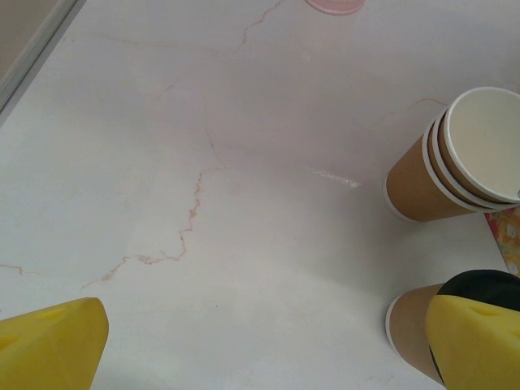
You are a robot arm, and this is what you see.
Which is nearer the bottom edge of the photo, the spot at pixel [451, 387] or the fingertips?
The spot at pixel [451, 387] is nearer the bottom of the photo than the fingertips.
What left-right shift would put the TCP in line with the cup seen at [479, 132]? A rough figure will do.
Estimate: 15 cm to the right.
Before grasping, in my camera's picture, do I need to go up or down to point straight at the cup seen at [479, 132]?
Up from the camera's view.
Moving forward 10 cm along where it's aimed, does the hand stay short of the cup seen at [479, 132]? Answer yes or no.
Yes
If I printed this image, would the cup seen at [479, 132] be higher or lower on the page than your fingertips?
In the image, the cup seen at [479, 132] appears higher than the fingertips.
